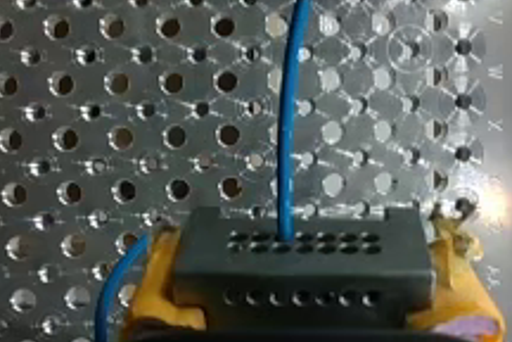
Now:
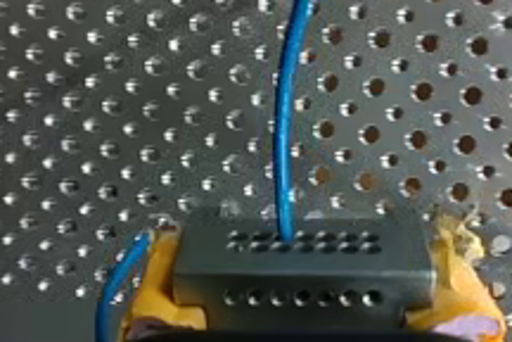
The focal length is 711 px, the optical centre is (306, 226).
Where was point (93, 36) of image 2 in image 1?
out of view
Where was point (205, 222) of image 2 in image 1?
on the gripper
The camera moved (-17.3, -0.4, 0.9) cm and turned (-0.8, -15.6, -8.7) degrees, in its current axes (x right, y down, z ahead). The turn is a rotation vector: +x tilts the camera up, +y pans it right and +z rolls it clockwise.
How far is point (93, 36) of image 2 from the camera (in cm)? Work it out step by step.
In image 1: out of view, so can't triangulate
Estimated depth: about 34.2 cm
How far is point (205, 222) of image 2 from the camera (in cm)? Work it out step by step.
In image 1: it moves with the camera, so can't triangulate
Estimated depth: about 13.3 cm
